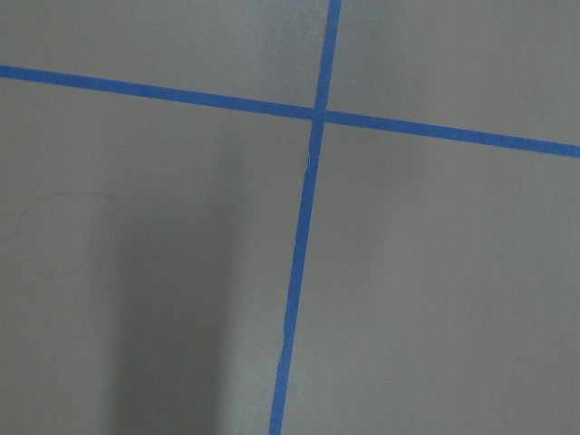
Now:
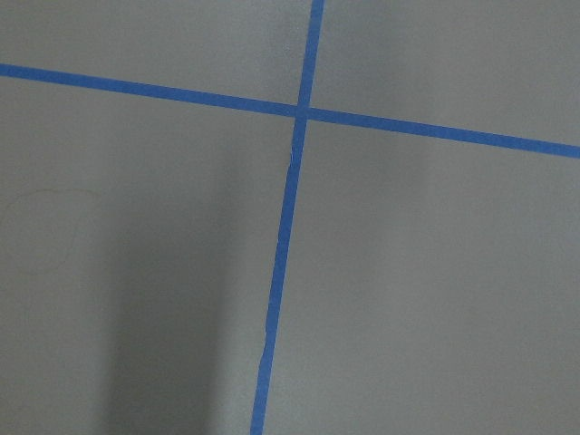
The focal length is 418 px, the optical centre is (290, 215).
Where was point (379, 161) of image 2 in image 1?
[395, 164]
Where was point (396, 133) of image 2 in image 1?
[412, 136]
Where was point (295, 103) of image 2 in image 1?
[312, 106]
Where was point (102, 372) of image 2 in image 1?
[122, 375]
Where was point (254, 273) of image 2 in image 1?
[271, 275]
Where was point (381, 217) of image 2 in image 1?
[398, 220]
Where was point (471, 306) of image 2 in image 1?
[487, 307]
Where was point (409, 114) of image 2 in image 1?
[425, 117]
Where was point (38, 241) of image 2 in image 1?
[56, 245]
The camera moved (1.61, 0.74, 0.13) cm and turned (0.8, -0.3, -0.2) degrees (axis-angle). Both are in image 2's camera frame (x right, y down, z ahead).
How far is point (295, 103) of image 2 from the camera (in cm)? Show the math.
Match in image 1: (312, 106)
Lens distortion: small
With the camera's turn undone = (312, 106) rotated by (-0.8, 0.3, 0.2) degrees = (314, 112)
Parallax in x = 314 − 295 = 19 px
Pixels from centre = 314 − 290 = 24 px
Depth = (focal length × move right − pixels from centre × move ahead) / parallax = (418 × 1.61 − 24 × 0.13) / 19 = (672.98 − 3.12) / 19 = 669.86 / 19 = 35.3 cm
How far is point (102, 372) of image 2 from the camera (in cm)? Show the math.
Match in image 1: (122, 375)
Lens distortion: small
With the camera's turn undone = (122, 375) rotated by (-0.8, 0.3, 0.2) degrees = (123, 381)
Parallax in x = 123 − 102 = 21 px
Pixels from centre = 123 − 290 = -167 px
Depth = (focal length × move right − pixels from centre × move ahead) / parallax = (418 × 1.61 − (-167) × 0.13) / 21 = (672.98 − (-21.71)) / 21 = 694.69 / 21 = 33.1 cm
